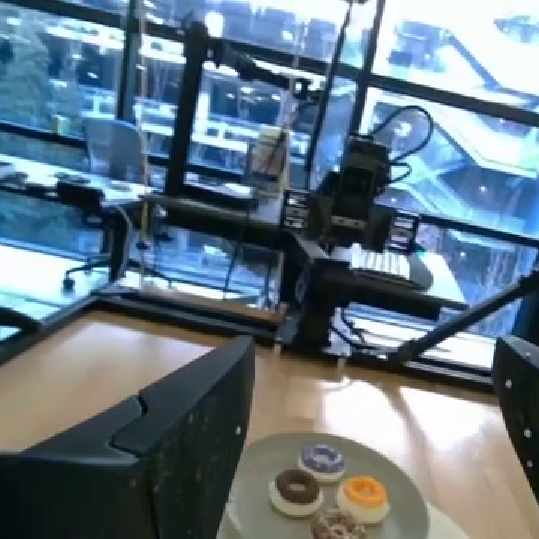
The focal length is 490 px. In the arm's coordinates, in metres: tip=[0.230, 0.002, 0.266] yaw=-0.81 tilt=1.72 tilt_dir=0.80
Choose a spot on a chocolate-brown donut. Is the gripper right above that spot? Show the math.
Chocolate-brown donut: pixel (298, 488)
Where the gripper would land: below the picture
Gap right in the picture ≈ 0.013 m
Gap up in the picture ≈ 0.305 m
Picture right, in the arm's axes = (cos(yaw), sin(yaw)) = (cos(-0.81), sin(-0.81)) = (0.689, -0.724)
Picture up, in the arm's axes = (-sin(yaw), cos(yaw)) = (0.724, 0.689)
Move = gap right · picture right + gap up · picture up = 0.013 · (0.689, -0.724) + 0.305 · (0.724, 0.689) = (0.230, 0.201) m
New position = tip + move = (0.230, 0.002) + (0.230, 0.201) = (0.460, 0.203) m
Distance to move = √(0.230² + 0.201²) = 0.305 m
Lined up (within 0.02 m)? 0.305 ≥ 0.02, so no
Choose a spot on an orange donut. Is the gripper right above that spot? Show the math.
Orange donut: pixel (366, 491)
Where the gripper would land: below the picture
Gap right in the picture ≈ 0.079 m
Gap up in the picture ≈ 0.321 m
Picture right, in the arm's axes = (cos(yaw), sin(yaw)) = (cos(-0.81), sin(-0.81)) = (0.689, -0.724)
Picture up, in the arm's axes = (-sin(yaw), cos(yaw)) = (0.724, 0.689)
Move = gap right · picture right + gap up · picture up = 0.079 · (0.689, -0.724) + 0.321 · (0.724, 0.689) = (0.287, 0.164) m
New position = tip + move = (0.230, 0.002) + (0.287, 0.164) = (0.517, 0.166) m
Distance to move = √(0.287² + 0.164²) = 0.331 m
Lined up (within 0.02 m)? 0.331 ≥ 0.02, so no
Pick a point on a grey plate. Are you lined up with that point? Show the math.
Grey plate: pixel (268, 455)
Where the gripper would land: below the picture
Gap right in the picture ≈ -0.022 m
Gap up in the picture ≈ 0.345 m
Picture right, in the arm's axes = (cos(yaw), sin(yaw)) = (cos(-0.81), sin(-0.81)) = (0.689, -0.724)
Picture up, in the arm's axes = (-sin(yaw), cos(yaw)) = (0.724, 0.689)
Move = gap right · picture right + gap up · picture up = -0.022 · (0.689, -0.724) + 0.345 · (0.724, 0.689) = (0.235, 0.254) m
New position = tip + move = (0.230, 0.002) + (0.235, 0.254) = (0.465, 0.256) m
Distance to move = √(0.235² + 0.254²) = 0.346 m
Lined up (within 0.02 m)? 0.346 ≥ 0.02, so no
